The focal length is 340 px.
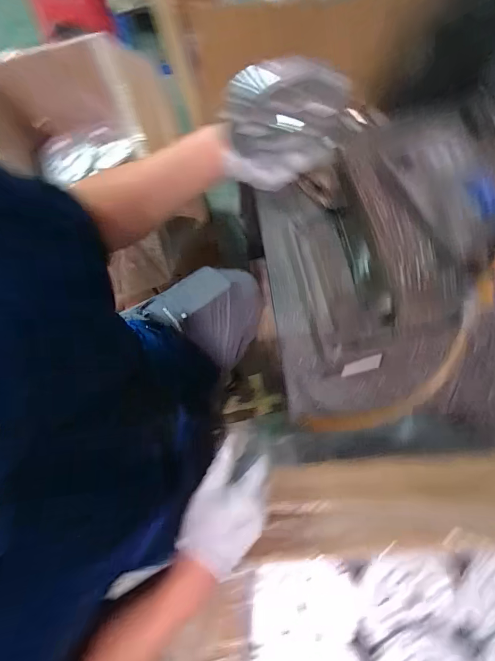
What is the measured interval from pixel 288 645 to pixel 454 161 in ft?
2.181

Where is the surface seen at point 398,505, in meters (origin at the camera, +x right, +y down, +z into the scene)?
(0.205, 0.237, 0.466)

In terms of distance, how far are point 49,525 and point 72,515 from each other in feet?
0.079

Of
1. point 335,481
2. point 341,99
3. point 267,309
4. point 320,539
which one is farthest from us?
point 267,309

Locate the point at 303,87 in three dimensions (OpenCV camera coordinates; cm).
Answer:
(5.3, -22.9, 32.5)

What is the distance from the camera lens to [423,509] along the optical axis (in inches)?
18.07

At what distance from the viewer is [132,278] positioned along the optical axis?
0.653 meters

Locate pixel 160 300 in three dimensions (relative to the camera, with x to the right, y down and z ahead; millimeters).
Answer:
(-161, -55, 636)

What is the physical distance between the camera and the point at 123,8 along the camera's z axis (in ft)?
4.597

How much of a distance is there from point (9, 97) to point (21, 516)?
2.694 ft

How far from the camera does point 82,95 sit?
0.787 metres

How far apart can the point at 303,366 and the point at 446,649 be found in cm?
43.8

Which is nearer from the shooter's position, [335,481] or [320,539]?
[320,539]

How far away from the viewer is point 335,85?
33.1 centimetres

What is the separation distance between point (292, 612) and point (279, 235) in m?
0.631

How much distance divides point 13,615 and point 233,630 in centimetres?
22.9

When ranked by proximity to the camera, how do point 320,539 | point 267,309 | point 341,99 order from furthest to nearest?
point 267,309
point 320,539
point 341,99

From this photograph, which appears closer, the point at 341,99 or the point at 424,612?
the point at 341,99

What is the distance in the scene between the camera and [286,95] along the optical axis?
332 mm

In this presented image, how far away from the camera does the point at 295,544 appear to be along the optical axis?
432 millimetres

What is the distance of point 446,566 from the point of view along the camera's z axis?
457 millimetres

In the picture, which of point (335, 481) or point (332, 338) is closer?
point (335, 481)

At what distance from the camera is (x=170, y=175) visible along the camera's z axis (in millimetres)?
441
